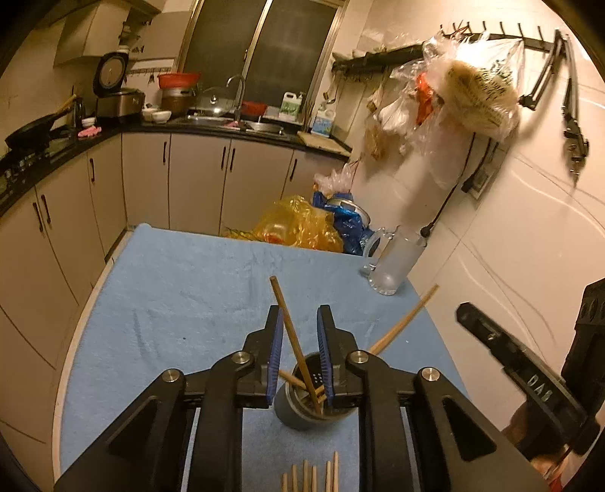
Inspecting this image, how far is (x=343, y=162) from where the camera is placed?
4.307ft

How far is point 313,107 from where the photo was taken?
4.869ft

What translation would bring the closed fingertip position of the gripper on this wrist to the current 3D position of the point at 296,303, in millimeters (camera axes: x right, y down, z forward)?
(-8, 58, 286)

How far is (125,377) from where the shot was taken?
0.692 ft

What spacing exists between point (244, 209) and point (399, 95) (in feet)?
3.585

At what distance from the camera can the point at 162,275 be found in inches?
14.40

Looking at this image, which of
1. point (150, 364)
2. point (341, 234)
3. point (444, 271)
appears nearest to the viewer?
point (150, 364)

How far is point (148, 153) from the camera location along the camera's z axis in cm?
105.9

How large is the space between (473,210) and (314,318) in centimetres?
52.4

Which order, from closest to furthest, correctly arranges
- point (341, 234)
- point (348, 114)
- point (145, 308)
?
point (145, 308) < point (341, 234) < point (348, 114)

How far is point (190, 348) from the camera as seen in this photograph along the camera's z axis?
0.940 ft

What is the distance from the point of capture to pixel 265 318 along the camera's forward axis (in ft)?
1.219

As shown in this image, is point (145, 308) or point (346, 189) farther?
point (346, 189)

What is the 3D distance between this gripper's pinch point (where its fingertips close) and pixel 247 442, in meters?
0.222

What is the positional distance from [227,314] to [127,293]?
0.183 meters

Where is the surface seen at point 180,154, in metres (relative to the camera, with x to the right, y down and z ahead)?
(-0.687, -0.562, 1.119)

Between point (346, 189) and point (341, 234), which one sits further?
point (346, 189)

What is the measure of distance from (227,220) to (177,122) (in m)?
0.729

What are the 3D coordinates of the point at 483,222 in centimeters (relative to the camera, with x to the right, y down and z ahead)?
(48.7, -8.0, 47.8)

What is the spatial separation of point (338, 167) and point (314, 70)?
3.052 ft

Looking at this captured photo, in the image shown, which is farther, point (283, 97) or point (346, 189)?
point (283, 97)

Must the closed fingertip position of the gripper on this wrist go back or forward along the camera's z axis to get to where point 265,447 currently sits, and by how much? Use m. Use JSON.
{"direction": "forward", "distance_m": 0.078}

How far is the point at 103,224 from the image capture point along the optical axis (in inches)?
38.56

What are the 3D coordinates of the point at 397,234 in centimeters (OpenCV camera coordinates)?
(19.9, -3.7, 45.1)

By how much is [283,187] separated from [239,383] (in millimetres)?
1381

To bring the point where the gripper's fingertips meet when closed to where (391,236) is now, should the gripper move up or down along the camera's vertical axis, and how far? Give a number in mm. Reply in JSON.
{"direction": "up", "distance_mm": 70}

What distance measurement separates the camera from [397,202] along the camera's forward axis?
856mm
